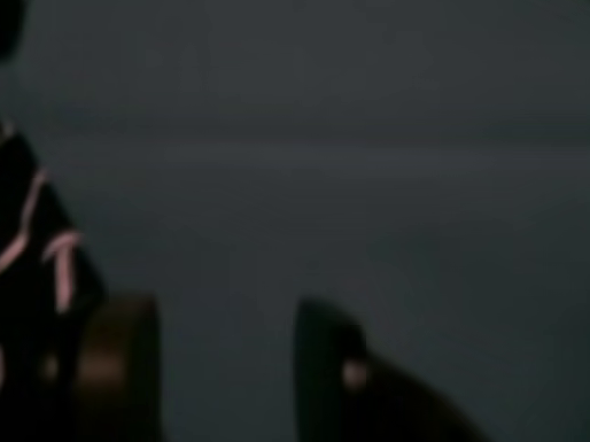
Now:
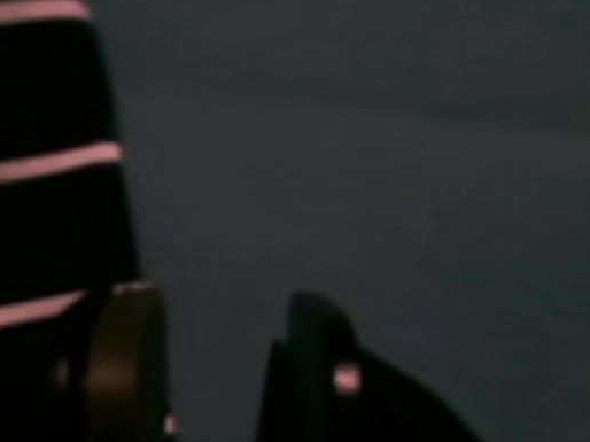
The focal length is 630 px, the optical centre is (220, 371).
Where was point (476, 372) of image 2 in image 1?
[286, 276]
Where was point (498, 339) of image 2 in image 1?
[299, 255]
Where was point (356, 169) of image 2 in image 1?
[207, 159]
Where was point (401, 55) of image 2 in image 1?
[232, 95]
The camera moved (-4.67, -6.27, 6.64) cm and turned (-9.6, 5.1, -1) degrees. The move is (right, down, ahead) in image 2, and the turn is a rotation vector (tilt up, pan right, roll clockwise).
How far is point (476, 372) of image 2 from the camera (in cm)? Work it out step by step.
Same point in image 1: (286, 276)
Lens distortion: small
With the camera's turn undone = (286, 276) rotated by (9.6, -5.1, 1) degrees = (234, 166)
Parallax in x = 234 − 476 = -242 px
Pixels from centre = 234 − 220 = 14 px
Depth = (focal length × move right − pixels from centre × move ahead) / parallax = (630 × (-4.67) − 14 × 6.64) / (-242) = (-2942.1 − 92.96) / (-242) = -3035.06 / (-242) = 12.5 cm
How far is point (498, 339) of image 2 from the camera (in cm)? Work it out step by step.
Same point in image 1: (299, 255)
Lens distortion: small
With the camera's turn undone = (299, 255) rotated by (9.6, -5.1, 1) degrees = (248, 144)
Parallax in x = 248 − 498 = -250 px
Pixels from centre = 248 − 220 = 28 px
Depth = (focal length × move right − pixels from centre × move ahead) / parallax = (630 × (-4.67) − 28 × 6.64) / (-250) = (-2942.1 − 185.92) / (-250) = -3128.02 / (-250) = 12.5 cm
